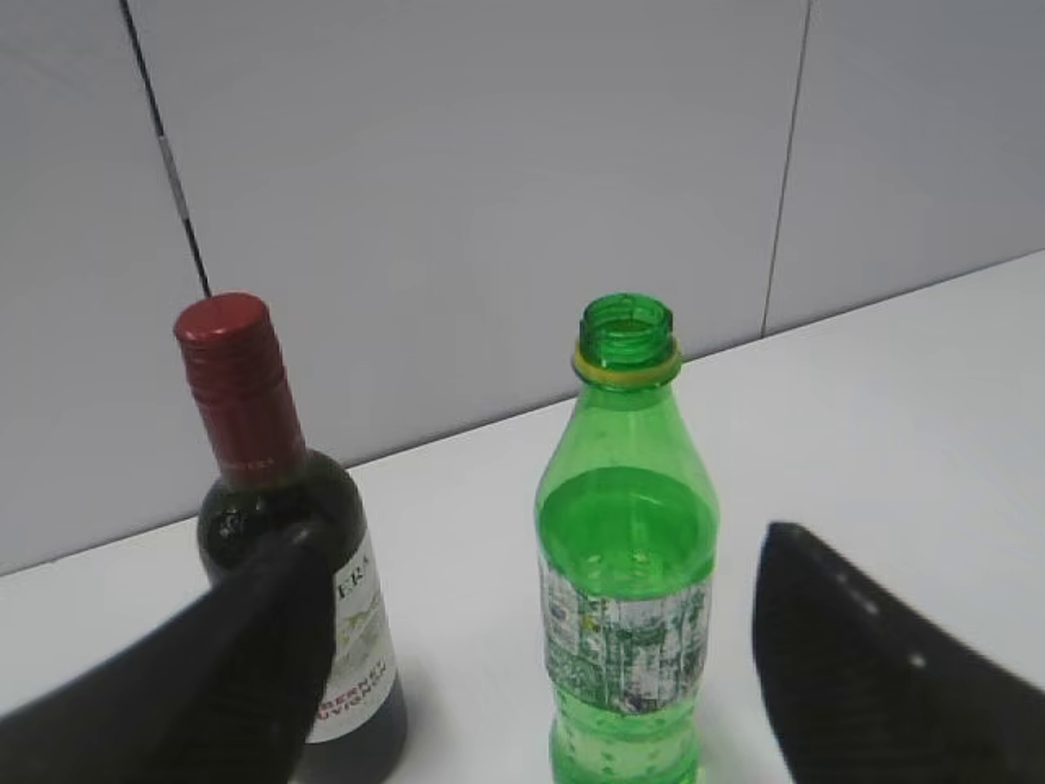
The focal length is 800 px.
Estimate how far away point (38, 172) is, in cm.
39.2
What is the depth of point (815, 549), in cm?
10.6
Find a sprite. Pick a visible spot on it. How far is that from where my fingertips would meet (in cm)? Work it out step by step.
Where the fingertips would meet: pixel (542, 585), depth ≈ 12.0 cm
Sprite: pixel (629, 655), depth ≈ 26.9 cm
Forward = object depth - fingertip depth = 26.9 - 12.0 = 14.9 cm
Right of the fingertips ≈ 3.2 cm
Down from the fingertips ≈ 6.4 cm
Distance = sqrt(forward^2 + right^2 + down^2) = sqrt(14.9^2 + 3.2^2 + 6.4^2) = 16.5 cm
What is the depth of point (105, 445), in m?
0.47
